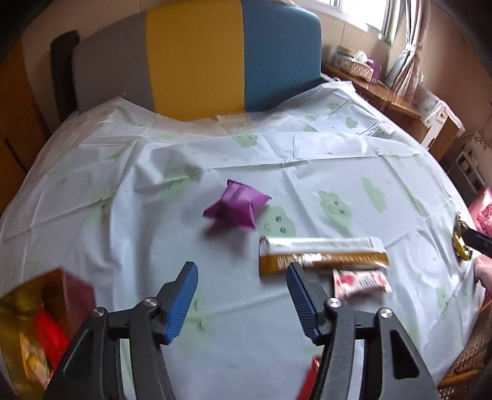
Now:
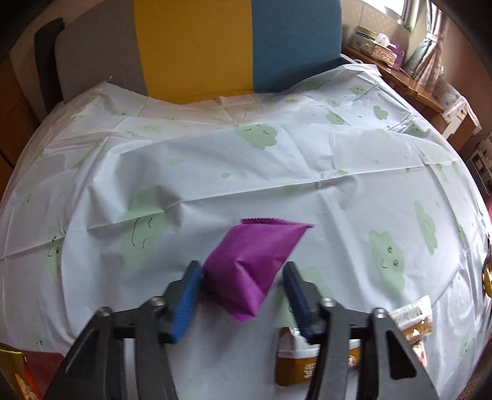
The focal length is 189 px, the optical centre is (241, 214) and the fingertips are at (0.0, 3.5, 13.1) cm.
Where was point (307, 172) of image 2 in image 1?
[275, 158]
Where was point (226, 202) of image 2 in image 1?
[226, 170]
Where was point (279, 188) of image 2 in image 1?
[257, 165]
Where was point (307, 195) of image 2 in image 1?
[274, 170]
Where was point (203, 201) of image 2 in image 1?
[214, 169]
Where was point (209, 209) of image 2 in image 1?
[217, 173]
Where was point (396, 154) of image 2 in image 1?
[349, 148]
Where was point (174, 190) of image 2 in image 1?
[197, 165]
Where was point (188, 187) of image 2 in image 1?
[204, 163]
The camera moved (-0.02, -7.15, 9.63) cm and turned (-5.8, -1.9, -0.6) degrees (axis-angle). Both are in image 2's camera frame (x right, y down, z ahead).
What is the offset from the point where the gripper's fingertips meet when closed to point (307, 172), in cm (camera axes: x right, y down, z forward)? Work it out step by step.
Same point in image 1: (275, 158)
Lens distortion: small
With the camera's turn undone = (275, 158) rotated by (5.8, 1.9, 0.6) degrees = (284, 136)
Shift in y = 136 − 172 = -36 px
Pixels from centre = 136 − 214 = -78 px
Depth = (focal length × move down − pixels from centre × move ahead) ÷ shift = (189 × (-7.15) − (-78) × 9.63) ÷ (-36) = (-1351.35 − (-751.14)) ÷ (-36) = -600.21 ÷ (-36) = 16.7 cm
Right of the camera ≈ 6.1 cm
Down from the camera ≈ -4.0 cm
From the fingertips = (right, down, depth) − fingertips = (6.1, -4.0, 16.7) − (0.0, 3.5, 13.1) = (6.1, -7.5, 3.6) cm
Between the fingers? no
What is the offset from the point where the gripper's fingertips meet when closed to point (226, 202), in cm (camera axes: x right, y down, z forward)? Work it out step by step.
Same point in image 1: (226, 170)
Lens distortion: small
With the camera's turn undone = (226, 170) rotated by (5.8, 1.9, 0.6) degrees = (233, 149)
Shift in y = 149 − 202 = -53 px
Pixels from centre = 149 − 214 = -65 px
Depth = (focal length × move down − pixels from centre × move ahead) ÷ shift = (189 × (-7.15) − (-65) × 9.63) ÷ (-53) = (-1351.35 − (-625.95)) ÷ (-53) = -725.4 ÷ (-53) = 13.7 cm
Right of the camera = (x − centre x) × depth ÷ focal length = (226 − 241) × 13.7 ÷ 189 = -1.1 cm
Down from the camera = (y − centre y) × depth ÷ focal length = (202 − 214) × 13.7 ÷ 189 = -0.9 cm
From the fingertips = (right, down, depth) − fingertips = (-1.1, -0.9, 13.7) − (0.0, 3.5, 13.1) = (-1.1, -4.4, 0.6) cm
Between the fingers? no
